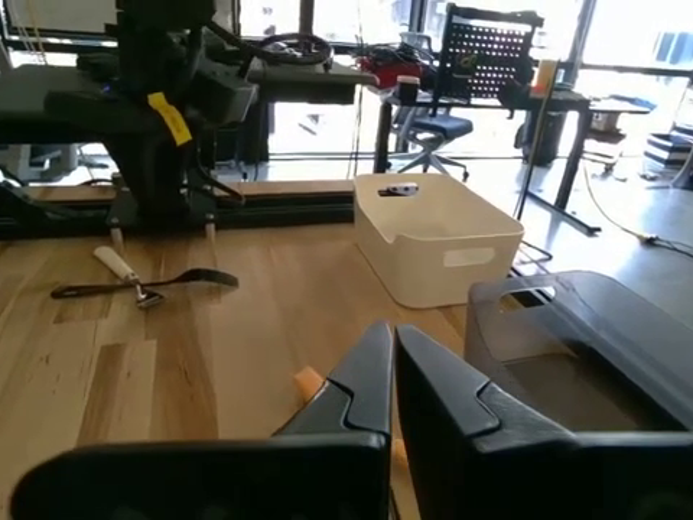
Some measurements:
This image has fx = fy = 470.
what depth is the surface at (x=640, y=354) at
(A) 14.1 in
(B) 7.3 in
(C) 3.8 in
A
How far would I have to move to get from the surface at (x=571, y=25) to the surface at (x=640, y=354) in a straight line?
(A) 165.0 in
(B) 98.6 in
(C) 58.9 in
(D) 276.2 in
A
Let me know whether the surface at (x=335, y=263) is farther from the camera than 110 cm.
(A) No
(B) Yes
A
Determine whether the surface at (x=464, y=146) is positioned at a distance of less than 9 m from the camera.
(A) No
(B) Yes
B
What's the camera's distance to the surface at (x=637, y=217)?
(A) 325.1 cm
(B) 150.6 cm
A
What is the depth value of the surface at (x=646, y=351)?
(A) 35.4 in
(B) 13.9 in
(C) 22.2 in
B
